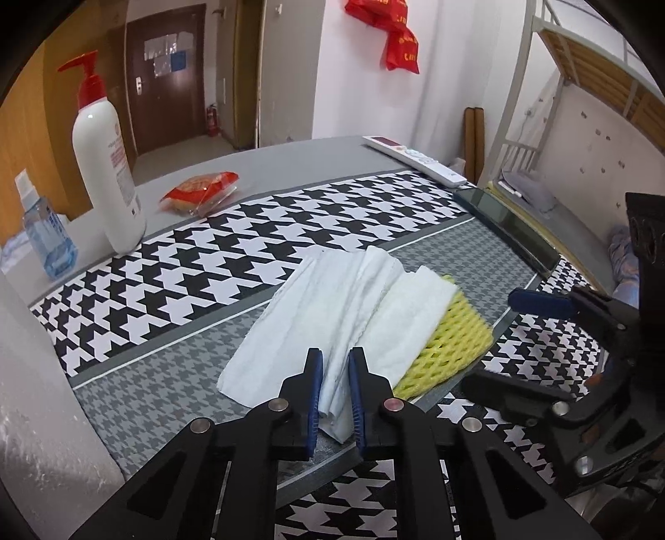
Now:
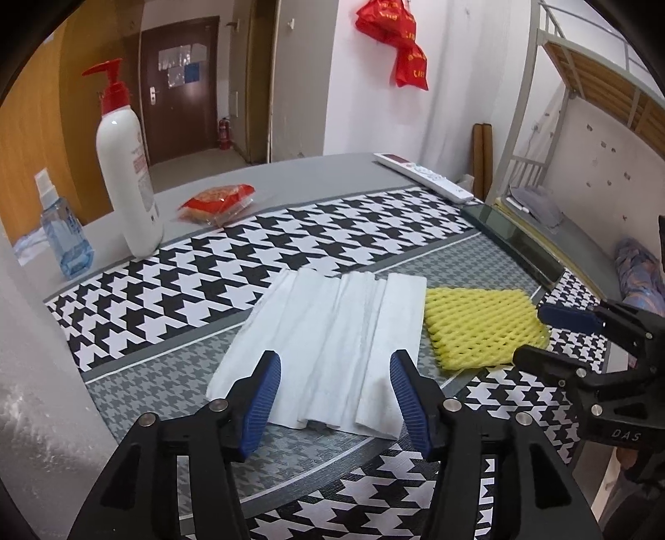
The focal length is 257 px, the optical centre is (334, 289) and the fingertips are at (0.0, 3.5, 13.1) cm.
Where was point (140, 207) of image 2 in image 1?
[119, 202]
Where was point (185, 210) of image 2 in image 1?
[168, 201]
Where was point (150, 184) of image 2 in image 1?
[130, 177]
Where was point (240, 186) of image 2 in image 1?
[223, 174]
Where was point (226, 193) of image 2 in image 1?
[209, 181]
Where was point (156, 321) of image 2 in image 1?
[139, 320]
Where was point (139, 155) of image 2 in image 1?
[117, 148]
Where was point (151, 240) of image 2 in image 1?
[132, 235]
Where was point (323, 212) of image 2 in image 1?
[310, 197]
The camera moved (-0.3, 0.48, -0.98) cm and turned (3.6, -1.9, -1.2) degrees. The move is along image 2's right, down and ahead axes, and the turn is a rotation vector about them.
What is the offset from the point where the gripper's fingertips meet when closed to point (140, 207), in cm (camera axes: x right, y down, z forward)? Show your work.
In image 1: (119, 202)
Lens distortion: too large to triangulate
Estimated depth ≈ 17.3 cm
Right of the camera ≈ -17.5 cm
Down from the camera ≈ -7.4 cm
From the fingertips = (right, down, depth) − fingertips = (-17.5, -7.4, 17.3) − (0.0, 3.5, 13.1) = (-17.5, -10.9, 4.2) cm
Between the fingers? no
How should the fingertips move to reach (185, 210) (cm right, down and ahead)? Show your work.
In image 1: (168, 201)
Lens distortion: too large to triangulate
Estimated depth ≈ 24.2 cm
Right of the camera ≈ -16.6 cm
Down from the camera ≈ -8.8 cm
From the fingertips = (right, down, depth) − fingertips = (-16.6, -8.8, 24.2) − (0.0, 3.5, 13.1) = (-16.6, -12.3, 11.1) cm
Between the fingers? no
